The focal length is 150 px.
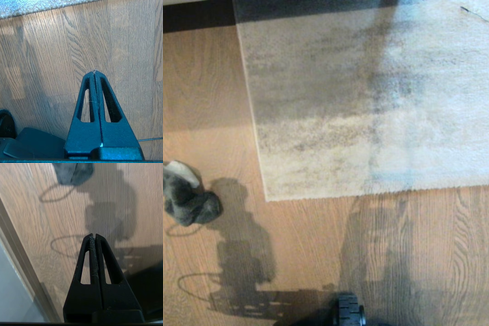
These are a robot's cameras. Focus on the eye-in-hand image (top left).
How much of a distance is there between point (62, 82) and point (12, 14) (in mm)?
244

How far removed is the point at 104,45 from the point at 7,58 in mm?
309

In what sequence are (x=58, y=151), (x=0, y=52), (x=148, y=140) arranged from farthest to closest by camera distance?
1. (x=148, y=140)
2. (x=58, y=151)
3. (x=0, y=52)

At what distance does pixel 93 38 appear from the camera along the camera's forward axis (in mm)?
431

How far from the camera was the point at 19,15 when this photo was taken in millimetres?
411

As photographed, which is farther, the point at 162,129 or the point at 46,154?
the point at 162,129

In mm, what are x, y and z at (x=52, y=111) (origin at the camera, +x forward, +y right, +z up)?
(545, -109, -115)

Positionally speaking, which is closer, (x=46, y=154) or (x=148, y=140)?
(x=46, y=154)

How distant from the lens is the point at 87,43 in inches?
17.24

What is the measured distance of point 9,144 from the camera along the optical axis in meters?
0.358

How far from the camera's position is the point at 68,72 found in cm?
47.9

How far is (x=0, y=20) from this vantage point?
0.421m

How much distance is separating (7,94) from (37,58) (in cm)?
18.4

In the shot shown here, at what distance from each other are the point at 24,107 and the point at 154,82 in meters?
0.468

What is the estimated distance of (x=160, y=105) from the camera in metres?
0.513

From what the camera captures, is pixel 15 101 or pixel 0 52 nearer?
pixel 0 52

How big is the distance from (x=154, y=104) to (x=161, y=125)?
4.11 inches

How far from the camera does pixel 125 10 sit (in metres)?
0.397

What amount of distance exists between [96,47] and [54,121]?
1.062 ft

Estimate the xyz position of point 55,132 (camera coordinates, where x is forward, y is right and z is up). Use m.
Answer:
(0.584, -0.104, -0.207)

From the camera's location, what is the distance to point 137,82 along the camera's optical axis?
481 millimetres

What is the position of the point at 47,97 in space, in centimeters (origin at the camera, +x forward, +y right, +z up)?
(51.9, -12.0, -5.7)

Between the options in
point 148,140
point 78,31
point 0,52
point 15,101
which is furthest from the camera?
point 148,140
